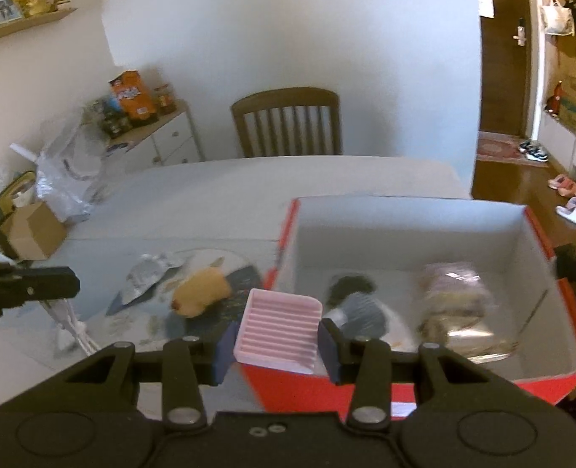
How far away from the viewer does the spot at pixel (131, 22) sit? In this image, the depth of the spot at pixel (131, 22) is roughly 43.0 inches.
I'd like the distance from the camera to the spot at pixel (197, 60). The camera is separated from the spot at pixel (197, 60) by 47.3 inches.
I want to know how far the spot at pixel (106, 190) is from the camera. The distance from the camera to the spot at pixel (106, 190) is 29.3 inches.
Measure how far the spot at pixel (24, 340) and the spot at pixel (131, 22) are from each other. In the real scene, the spot at pixel (24, 340) and the spot at pixel (131, 22) are separated by 55.7 inches, point to point.
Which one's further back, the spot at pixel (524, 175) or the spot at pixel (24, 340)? Of the spot at pixel (524, 175) and the spot at pixel (24, 340), the one with the larger depth is the spot at pixel (524, 175).
